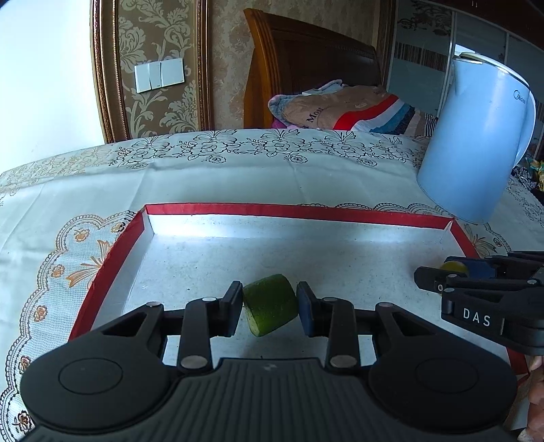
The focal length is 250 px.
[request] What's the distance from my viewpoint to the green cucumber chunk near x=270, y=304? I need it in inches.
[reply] Looks like 5.4 in.
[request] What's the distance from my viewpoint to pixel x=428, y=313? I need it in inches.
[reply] Looks like 6.9 in.
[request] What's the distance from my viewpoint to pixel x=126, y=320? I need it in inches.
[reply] Looks like 3.1 in.
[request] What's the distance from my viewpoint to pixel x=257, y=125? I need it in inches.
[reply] Looks like 42.9 in.
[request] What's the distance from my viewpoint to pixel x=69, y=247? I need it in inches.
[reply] Looks like 8.5 in.
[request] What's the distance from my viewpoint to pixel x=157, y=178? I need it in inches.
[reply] Looks like 12.5 in.
